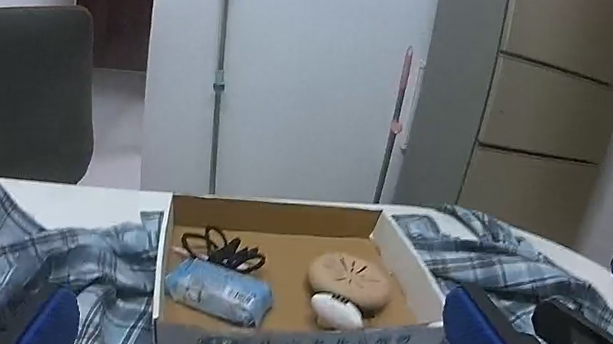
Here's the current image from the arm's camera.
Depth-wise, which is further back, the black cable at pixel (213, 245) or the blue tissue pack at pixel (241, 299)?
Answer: the black cable
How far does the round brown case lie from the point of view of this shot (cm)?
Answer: 39.6cm from the camera.
